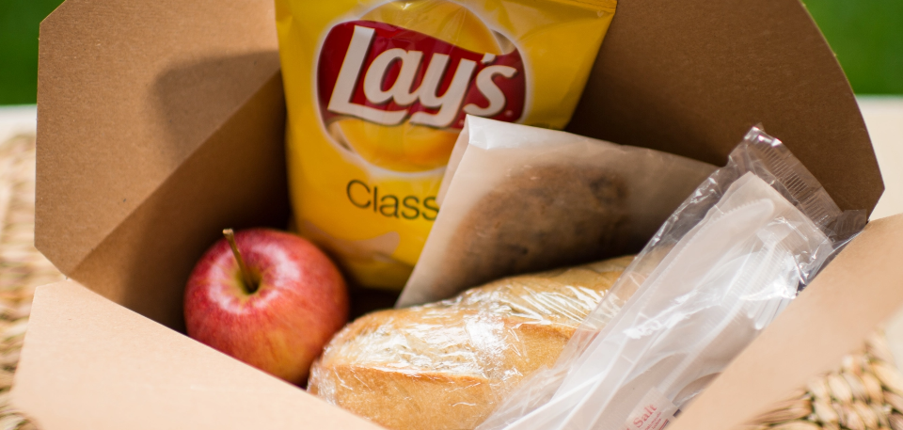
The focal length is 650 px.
**Question:** Measured side to side, is the red apple larger than 7 inches?
**Answer:** no

